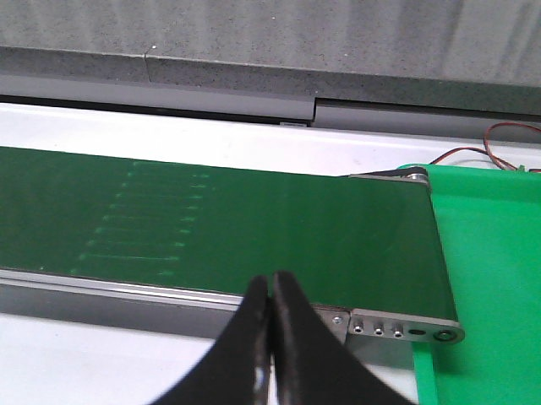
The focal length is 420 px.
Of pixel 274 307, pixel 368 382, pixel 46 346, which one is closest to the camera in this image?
pixel 368 382

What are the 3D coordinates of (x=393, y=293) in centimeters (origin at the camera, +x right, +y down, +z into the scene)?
(9.6, 7.7, 31.9)

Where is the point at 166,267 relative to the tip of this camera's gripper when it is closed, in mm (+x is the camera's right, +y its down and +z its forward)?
(-85, 28, 218)

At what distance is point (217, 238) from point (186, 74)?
28.4cm

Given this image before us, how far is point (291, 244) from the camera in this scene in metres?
0.35

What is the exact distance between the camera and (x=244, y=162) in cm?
54.1

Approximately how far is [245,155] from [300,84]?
11.7 cm

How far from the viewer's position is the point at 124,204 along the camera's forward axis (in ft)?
1.26

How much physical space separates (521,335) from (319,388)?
381 mm

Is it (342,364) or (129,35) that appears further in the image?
(129,35)

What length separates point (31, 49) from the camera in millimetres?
560

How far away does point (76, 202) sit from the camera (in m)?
0.39

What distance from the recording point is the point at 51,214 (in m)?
0.37

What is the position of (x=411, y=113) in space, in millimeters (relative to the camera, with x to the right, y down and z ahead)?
(195, -108, 569)

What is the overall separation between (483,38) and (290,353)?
0.66 meters

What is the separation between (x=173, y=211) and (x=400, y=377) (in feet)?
0.78

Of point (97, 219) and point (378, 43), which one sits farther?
point (378, 43)

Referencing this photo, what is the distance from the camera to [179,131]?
1.934ft

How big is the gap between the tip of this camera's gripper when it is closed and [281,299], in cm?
2.3

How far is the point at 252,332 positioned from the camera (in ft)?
0.27

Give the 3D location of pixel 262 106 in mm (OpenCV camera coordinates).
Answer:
(-7, -122, 591)

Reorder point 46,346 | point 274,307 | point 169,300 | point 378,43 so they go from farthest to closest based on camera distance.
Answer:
point 378,43
point 46,346
point 169,300
point 274,307

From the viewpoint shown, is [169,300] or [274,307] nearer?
[274,307]

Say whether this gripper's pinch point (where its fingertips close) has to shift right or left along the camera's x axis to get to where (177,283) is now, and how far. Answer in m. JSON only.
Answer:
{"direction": "left", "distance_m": 0.074}

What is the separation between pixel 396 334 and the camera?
1.019 feet

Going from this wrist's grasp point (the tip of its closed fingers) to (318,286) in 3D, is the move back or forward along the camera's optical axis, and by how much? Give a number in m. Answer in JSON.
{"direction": "forward", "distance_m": 0.207}

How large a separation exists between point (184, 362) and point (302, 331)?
0.30 m
